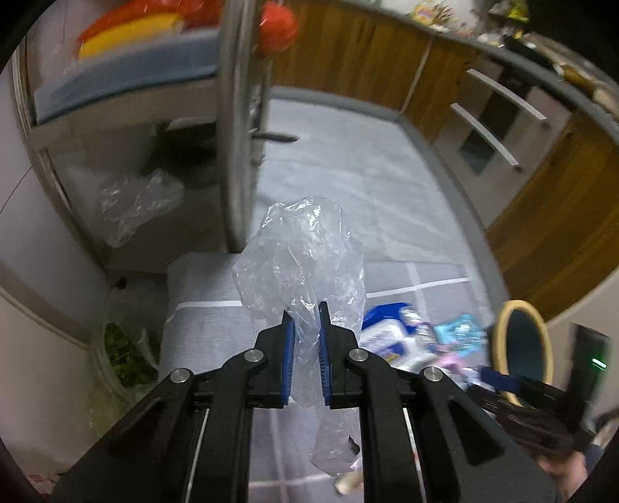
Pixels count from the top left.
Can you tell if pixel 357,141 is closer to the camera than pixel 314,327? No
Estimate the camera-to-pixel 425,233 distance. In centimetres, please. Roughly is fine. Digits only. 80
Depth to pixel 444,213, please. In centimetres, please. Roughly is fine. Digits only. 91
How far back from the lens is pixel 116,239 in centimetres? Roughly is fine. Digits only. 41
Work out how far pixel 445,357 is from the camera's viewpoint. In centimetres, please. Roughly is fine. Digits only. 26
